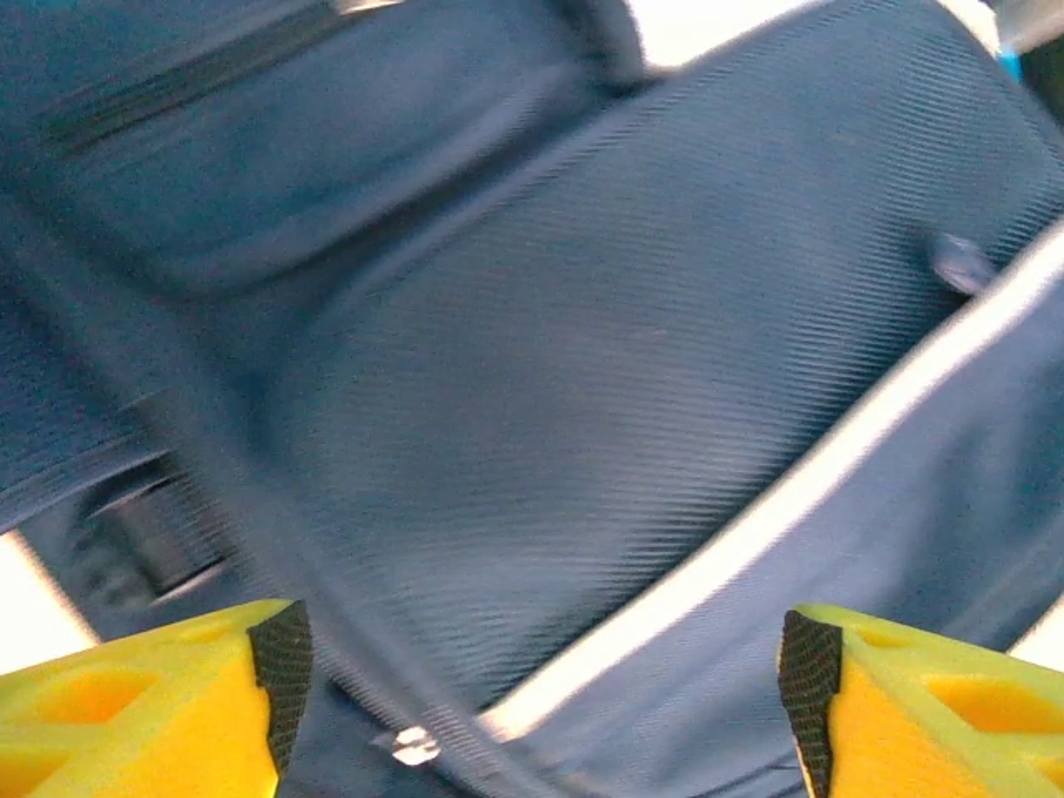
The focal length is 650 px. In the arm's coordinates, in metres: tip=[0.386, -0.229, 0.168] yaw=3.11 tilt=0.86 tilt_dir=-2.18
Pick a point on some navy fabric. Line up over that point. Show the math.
Navy fabric: at (549, 333)
Spot straight below the gripper: (402, 602)
Gap right in the image: about 0.025 m
Gap up in the image: about 0.060 m
Image right, in the arm's axes = (cos(yaw), sin(yaw)) = (cos(3.11), sin(3.11)) = (-1.000, 0.032)
Image up, in the arm's axes = (-sin(yaw), cos(yaw)) = (-0.032, -1.000)
Move = gap right * image right + gap up * image up = 0.025 * (-1.000, 0.032) + 0.060 * (-0.032, -1.000) = (-0.027, -0.059) m
New position = tip + move = (0.386, -0.229) + (-0.027, -0.059) = (0.359, -0.288) m
Distance to move = sqrt((-0.027)^2 + (-0.059)^2) = 0.065 m
Lined up before the move (within 0.02 m)? 0.065 >= 0.02, so no
